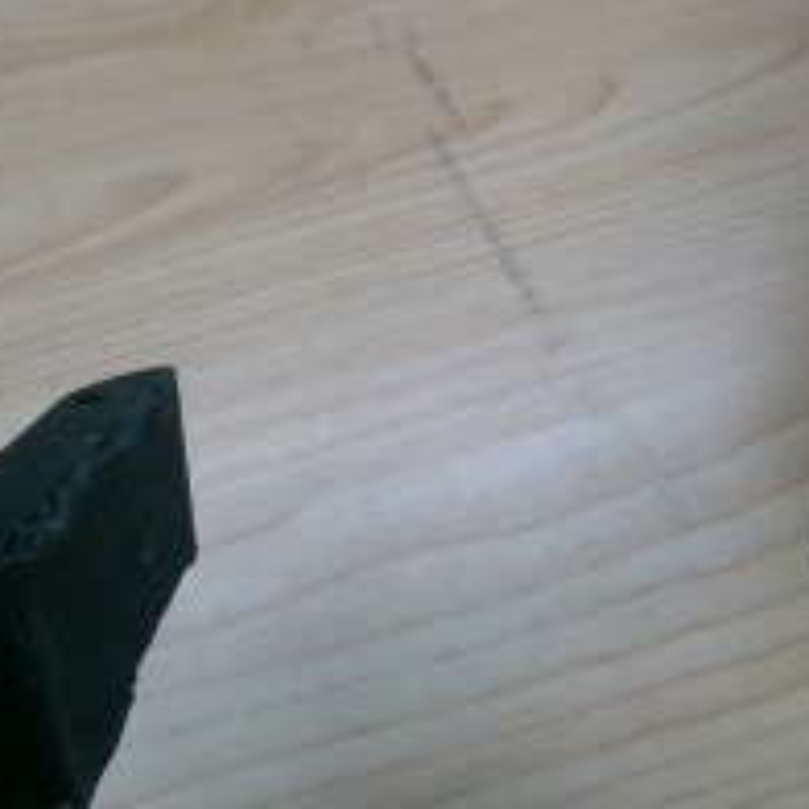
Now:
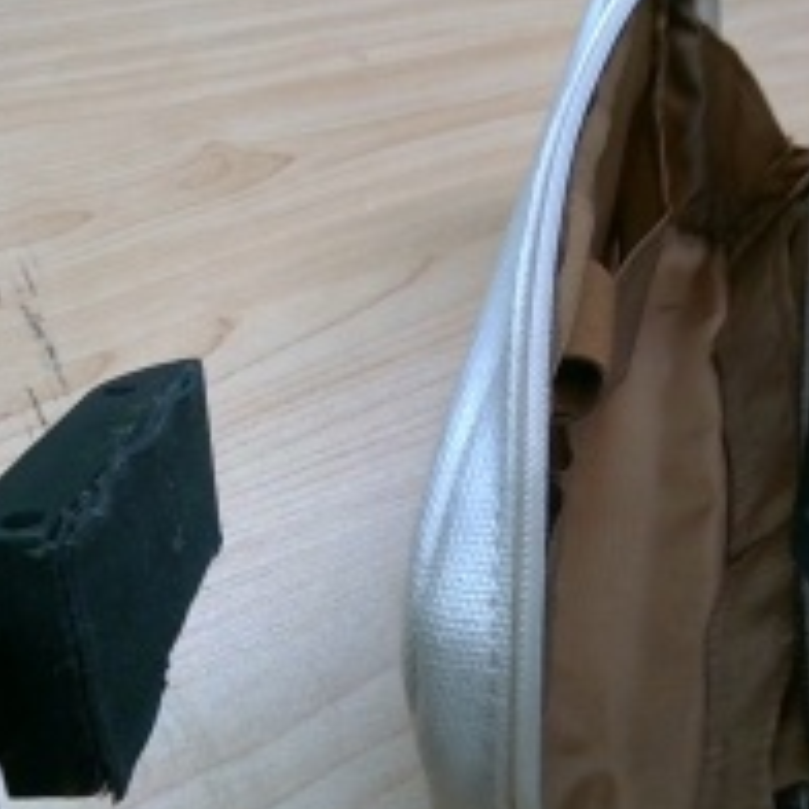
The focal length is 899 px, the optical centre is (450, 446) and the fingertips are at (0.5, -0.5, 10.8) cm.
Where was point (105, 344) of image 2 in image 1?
[494, 94]
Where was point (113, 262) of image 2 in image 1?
[490, 19]
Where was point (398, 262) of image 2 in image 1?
[774, 40]
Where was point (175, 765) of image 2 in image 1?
[623, 474]
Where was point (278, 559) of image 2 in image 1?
[694, 302]
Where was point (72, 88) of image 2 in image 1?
out of view
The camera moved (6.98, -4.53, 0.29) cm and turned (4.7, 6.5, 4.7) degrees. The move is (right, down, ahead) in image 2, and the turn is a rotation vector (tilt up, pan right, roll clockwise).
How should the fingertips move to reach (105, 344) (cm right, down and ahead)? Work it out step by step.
Match in image 1: (494, 94)
Lens distortion: small
Without the rotation = (494, 94) rotated by (-4.7, -6.5, -4.7) degrees = (367, 178)
Disparity in x = 367 - 105 = 262 px
Pixels from centre = 367 - 450 = -83 px
Depth = (focal length * move right - pixels from centre * move ahead) / disparity = (899 * 6.98 - (-83) * 0.29) / 262 = (6275.02 - (-24.07)) / 262 = 6299.09 / 262 = 24.0 cm
Right of the camera = (x - centre x) * depth / focal length = (105 - 450) * 24.0 / 899 = -9.2 cm
Down from the camera = (y - centre y) * depth / focal length = (344 - 446) * 24.0 / 899 = -2.7 cm
From the fingertips = (right, down, depth) - fingertips = (-9.2, -2.7, 24.0) - (0.5, -0.5, 10.8) = (-9.7, -2.2, 13.2) cm
Is that point where the fingertips would close? no
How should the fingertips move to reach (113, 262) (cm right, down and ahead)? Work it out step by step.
Match in image 1: (490, 19)
Lens distortion: small
Without the rotation = (490, 19) rotated by (-4.7, -6.5, -4.7) degrees = (357, 107)
Disparity in x = 357 - 113 = 244 px
Pixels from centre = 357 - 450 = -93 px
Depth = (focal length * move right - pixels from centre * move ahead) / disparity = (899 * 6.98 - (-93) * 0.29) / 244 = (6275.02 - (-26.97)) / 244 = 6301.99 / 244 = 25.8 cm
Right of the camera = (x - centre x) * depth / focal length = (113 - 450) * 25.8 / 899 = -9.7 cm
Down from the camera = (y - centre y) * depth / focal length = (262 - 446) * 25.8 / 899 = -5.3 cm
From the fingertips = (right, down, depth) - fingertips = (-9.7, -5.3, 25.8) - (0.5, -0.5, 10.8) = (-10.2, -4.8, 15.0) cm
Is that point where the fingertips would close? no
